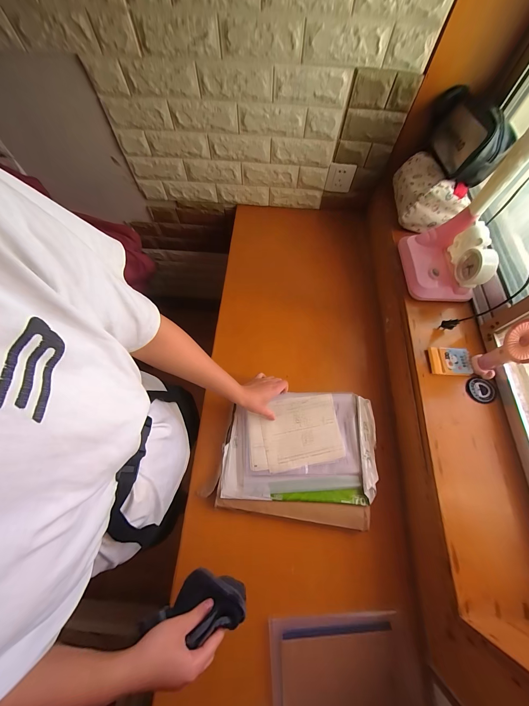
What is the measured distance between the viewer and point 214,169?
2.835 ft

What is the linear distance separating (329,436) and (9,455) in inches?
21.44

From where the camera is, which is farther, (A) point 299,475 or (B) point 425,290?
(B) point 425,290

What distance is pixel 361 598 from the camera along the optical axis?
1.597 ft

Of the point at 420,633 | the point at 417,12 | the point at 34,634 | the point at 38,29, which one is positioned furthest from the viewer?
the point at 38,29

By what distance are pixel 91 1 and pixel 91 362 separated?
899mm

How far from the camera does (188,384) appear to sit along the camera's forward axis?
2.767 ft

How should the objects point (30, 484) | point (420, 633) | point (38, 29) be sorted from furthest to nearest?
point (38, 29)
point (420, 633)
point (30, 484)

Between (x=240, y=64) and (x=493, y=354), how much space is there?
911 millimetres

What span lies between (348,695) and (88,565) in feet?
1.837

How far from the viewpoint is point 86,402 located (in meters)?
0.224

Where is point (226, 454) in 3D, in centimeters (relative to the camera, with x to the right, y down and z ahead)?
(-8.9, 23.7, 58.7)

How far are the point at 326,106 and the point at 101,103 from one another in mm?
649

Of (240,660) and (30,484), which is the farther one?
(240,660)

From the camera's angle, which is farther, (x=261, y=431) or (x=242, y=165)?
(x=242, y=165)

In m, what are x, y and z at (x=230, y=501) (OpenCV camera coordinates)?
(-0.072, 0.318, 0.543)

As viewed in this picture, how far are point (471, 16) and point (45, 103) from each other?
1.127 metres

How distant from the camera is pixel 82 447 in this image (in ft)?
0.725

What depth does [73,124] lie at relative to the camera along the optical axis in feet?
2.639

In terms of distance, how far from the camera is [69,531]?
0.231m

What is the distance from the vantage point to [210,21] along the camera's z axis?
57.1 centimetres

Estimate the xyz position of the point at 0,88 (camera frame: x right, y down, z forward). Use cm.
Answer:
(-77.6, -77.5, 74.2)

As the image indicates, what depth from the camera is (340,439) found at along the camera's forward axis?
0.589m
